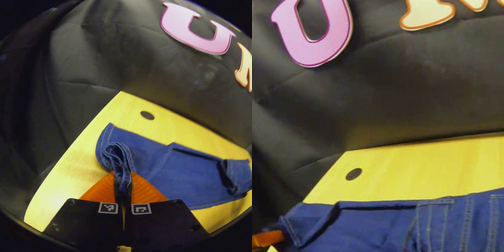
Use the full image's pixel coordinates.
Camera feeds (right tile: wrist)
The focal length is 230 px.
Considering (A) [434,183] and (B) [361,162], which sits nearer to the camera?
(A) [434,183]

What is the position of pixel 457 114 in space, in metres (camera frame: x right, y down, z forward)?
(0.185, -0.033, 0.499)

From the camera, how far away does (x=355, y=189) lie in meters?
0.579

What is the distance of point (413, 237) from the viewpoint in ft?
1.122

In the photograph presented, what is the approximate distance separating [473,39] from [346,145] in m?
0.489

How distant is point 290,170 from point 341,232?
20.32 inches

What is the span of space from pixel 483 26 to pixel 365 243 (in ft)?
1.801

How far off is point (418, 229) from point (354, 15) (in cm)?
54.3

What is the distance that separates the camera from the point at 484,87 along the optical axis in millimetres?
439

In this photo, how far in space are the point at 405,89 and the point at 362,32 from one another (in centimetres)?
19.7

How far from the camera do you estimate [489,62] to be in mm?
408

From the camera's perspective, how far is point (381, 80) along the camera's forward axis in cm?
53.5

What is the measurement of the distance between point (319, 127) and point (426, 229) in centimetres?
48.6

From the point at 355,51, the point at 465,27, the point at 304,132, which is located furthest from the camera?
the point at 304,132

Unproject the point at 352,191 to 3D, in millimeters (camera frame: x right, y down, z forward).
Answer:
(-76, 192, 575)

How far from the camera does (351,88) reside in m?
0.577

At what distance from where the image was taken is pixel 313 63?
588 millimetres

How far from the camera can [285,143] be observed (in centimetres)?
79.7

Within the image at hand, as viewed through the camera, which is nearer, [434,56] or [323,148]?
[434,56]

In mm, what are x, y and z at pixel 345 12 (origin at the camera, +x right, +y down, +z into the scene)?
(-113, -317, 482)

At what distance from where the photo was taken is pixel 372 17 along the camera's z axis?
0.466m

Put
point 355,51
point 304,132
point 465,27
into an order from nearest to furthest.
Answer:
point 465,27 → point 355,51 → point 304,132
